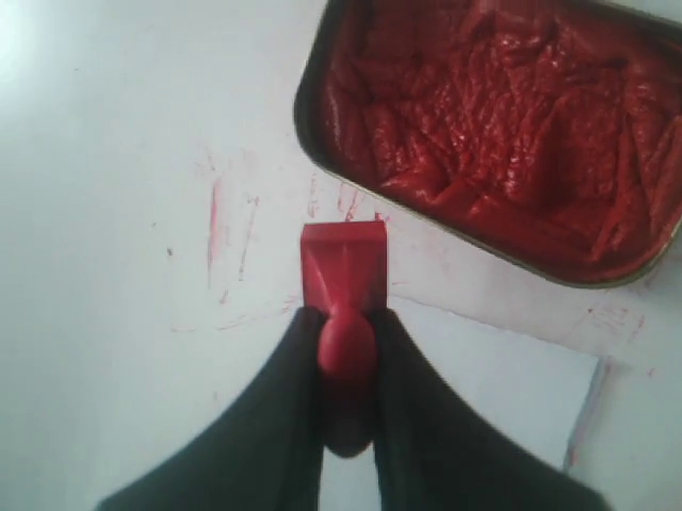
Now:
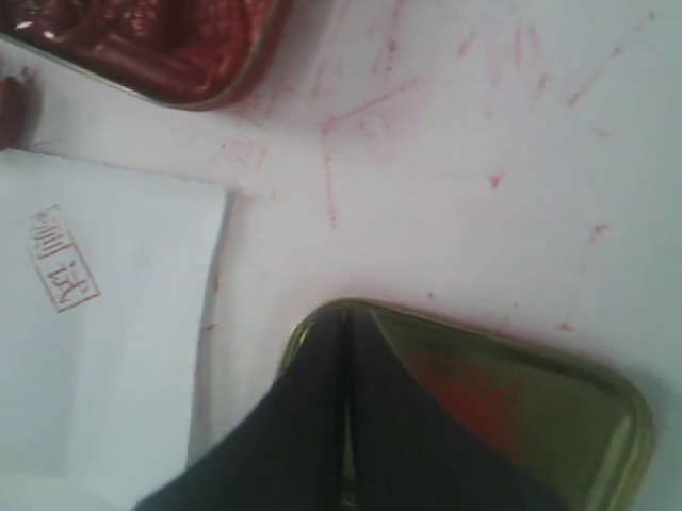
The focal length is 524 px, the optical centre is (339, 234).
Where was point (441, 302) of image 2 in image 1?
out of view
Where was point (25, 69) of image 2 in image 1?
[376, 215]
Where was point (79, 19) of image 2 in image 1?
[451, 180]
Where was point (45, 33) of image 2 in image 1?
[416, 192]
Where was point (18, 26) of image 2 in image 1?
[386, 183]
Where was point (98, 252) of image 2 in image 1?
hidden
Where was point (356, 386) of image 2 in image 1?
on the gripper
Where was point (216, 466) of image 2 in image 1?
on the gripper
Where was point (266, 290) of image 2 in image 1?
[628, 474]
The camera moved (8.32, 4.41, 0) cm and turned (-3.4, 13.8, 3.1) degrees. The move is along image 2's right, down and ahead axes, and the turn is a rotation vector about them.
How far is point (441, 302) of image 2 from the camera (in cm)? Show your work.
Match in image 1: out of view, so can't triangulate
Depth by eye ~ 18.9 cm
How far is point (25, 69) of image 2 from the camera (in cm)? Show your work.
Match in image 1: (376, 215)
Lens distortion: small
Without the rotation = (376, 215) rotated by (3.4, -13.8, -3.1) degrees = (247, 185)
Parallax in x = 247 - 25 = 222 px
Pixels from centre = 247 - 339 = -92 px
Depth = (focal length * move right - pixels from centre * move ahead) / parallax = (524 * 8.32 - (-92) * 0) / 222 = (4359.68 - 0) / 222 = 4359.68 / 222 = 19.6 cm
